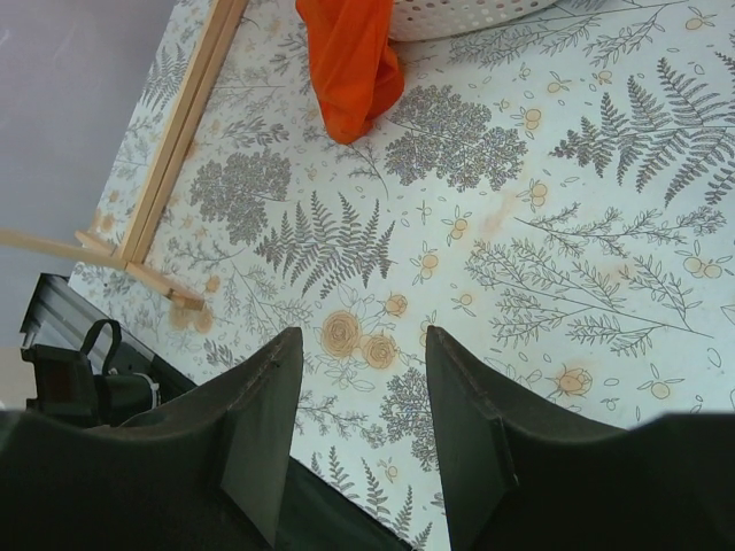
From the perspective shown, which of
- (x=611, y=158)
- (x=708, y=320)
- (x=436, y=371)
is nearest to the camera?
(x=436, y=371)

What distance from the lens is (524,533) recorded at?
6.3cm

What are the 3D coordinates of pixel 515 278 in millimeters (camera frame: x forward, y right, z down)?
(318, 104, -2)

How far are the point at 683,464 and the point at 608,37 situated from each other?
1.212 feet

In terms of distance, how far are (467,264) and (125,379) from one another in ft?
1.184

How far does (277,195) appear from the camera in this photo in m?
0.455

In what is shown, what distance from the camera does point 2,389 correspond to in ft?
1.106

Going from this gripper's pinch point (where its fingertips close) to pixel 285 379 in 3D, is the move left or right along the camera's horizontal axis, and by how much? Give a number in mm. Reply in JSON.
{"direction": "left", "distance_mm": 20}

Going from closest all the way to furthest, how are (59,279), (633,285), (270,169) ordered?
(633,285) < (270,169) < (59,279)

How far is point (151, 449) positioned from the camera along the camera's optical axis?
0.047m

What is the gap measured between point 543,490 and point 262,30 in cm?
58.1

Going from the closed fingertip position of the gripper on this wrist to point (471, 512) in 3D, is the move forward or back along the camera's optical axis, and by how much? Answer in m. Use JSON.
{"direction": "back", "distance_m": 0.065}

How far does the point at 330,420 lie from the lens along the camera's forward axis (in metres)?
0.374

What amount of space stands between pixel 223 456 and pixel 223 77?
56.5 cm

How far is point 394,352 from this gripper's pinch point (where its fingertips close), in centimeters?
21.1

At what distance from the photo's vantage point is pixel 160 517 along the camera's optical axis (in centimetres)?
5.6

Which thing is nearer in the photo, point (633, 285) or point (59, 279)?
point (633, 285)

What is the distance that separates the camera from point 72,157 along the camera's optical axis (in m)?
0.643

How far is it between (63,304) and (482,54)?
632 millimetres

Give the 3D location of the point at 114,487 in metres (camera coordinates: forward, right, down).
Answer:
(0.046, -0.026, 0.021)

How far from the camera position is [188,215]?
523 mm

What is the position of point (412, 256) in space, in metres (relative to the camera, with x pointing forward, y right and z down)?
(0.363, 0.036, -0.019)

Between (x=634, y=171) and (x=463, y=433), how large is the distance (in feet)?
0.896

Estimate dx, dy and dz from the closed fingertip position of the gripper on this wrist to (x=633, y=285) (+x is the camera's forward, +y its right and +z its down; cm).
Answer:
(13.1, 16.7, -1.6)

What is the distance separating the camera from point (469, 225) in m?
0.343

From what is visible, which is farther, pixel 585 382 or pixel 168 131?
pixel 168 131

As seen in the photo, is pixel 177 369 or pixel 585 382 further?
pixel 177 369
